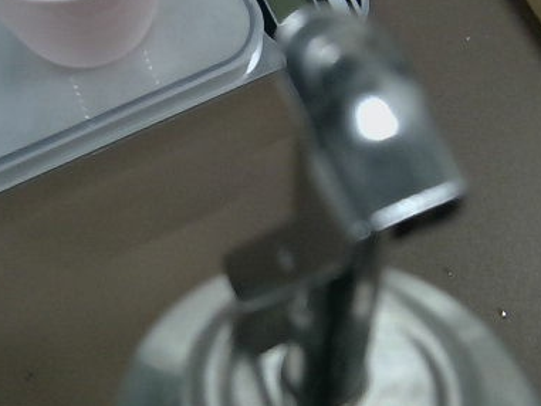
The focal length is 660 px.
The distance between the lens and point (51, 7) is 176 millimeters.
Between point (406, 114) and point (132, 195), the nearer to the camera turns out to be point (406, 114).
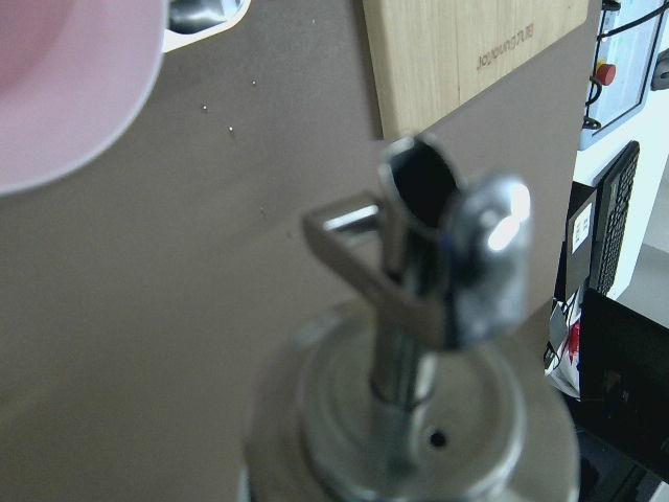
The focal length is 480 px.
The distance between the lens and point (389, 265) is 118 millimeters.
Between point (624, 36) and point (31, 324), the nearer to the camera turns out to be point (31, 324).
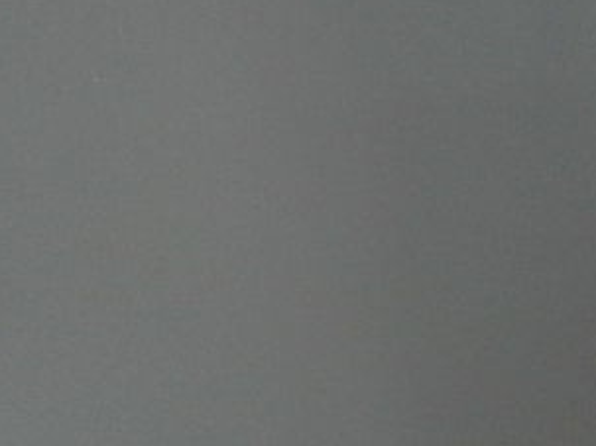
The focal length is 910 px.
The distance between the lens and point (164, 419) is 393 millimeters.
